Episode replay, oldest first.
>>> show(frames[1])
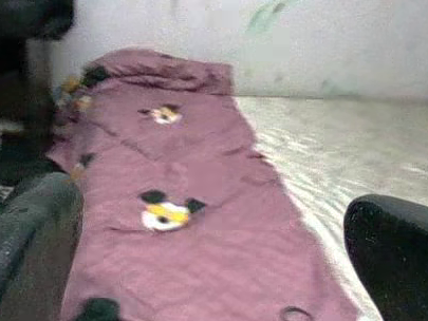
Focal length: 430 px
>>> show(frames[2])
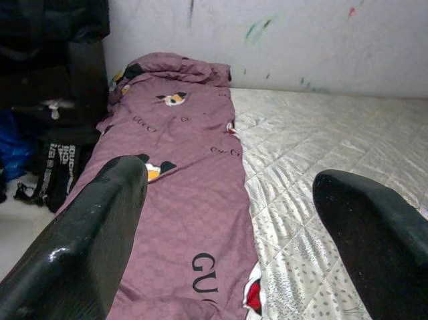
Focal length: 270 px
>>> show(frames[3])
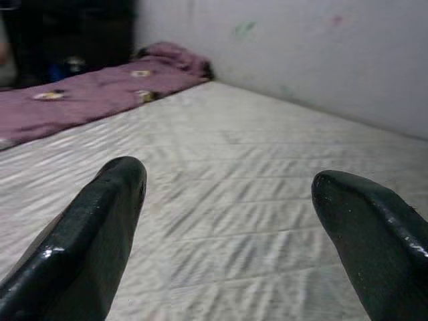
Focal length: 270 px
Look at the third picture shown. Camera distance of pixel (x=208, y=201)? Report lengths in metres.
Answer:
0.644 m
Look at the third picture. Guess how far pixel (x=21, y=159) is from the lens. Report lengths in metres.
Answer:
0.700 m
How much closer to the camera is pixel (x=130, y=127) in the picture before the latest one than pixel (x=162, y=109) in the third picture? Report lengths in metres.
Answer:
0.209 m
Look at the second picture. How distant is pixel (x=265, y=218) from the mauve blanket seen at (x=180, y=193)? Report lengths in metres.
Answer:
0.202 m
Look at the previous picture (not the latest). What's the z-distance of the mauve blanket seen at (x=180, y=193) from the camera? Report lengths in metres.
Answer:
0.631 m
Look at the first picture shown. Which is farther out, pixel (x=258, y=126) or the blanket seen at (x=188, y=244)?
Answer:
pixel (x=258, y=126)
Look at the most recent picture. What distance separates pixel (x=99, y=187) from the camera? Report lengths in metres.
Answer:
0.073 m
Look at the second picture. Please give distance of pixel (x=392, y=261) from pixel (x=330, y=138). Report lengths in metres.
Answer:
0.989 m
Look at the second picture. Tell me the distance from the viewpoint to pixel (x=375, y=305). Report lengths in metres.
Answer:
0.070 m
